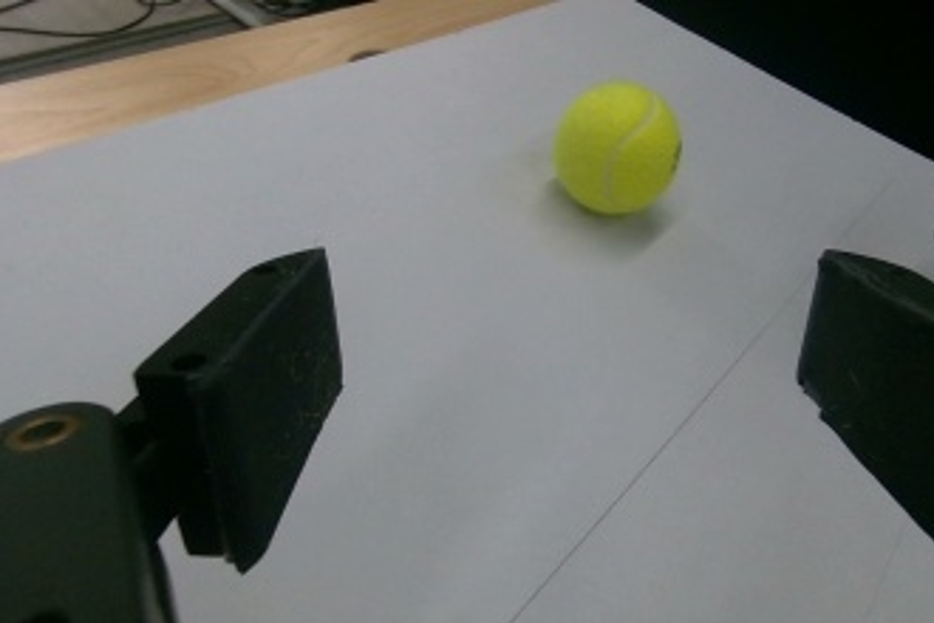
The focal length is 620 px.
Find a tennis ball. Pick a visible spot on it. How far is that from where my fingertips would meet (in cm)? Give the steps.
Where the fingertips would meet: pixel (559, 313), depth ≈ 10.8 cm
Tennis ball: pixel (618, 151), depth ≈ 29.4 cm
Forward = object depth - fingertip depth = 29.4 - 10.8 = 18.6 cm
Right of the fingertips ≈ 3.7 cm
Down from the fingertips ≈ -8.6 cm
Total distance = √(forward² + right² + down²) = √(18.6² + 3.7² + (-8.6)²) = 20.8 cm
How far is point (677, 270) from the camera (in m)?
0.322
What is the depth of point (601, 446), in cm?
24.3
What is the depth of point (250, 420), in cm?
7.5
